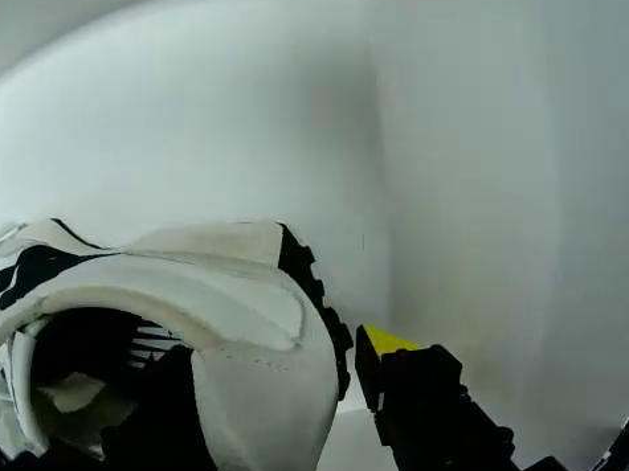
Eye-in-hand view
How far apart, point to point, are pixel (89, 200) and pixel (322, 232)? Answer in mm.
about 142 mm
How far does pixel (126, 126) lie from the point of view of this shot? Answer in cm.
about 12.6 cm
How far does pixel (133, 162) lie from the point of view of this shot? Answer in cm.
about 12.9 cm
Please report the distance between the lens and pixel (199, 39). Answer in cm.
about 12.5 cm
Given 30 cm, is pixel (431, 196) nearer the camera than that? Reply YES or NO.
YES
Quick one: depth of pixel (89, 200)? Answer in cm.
about 12.7 cm
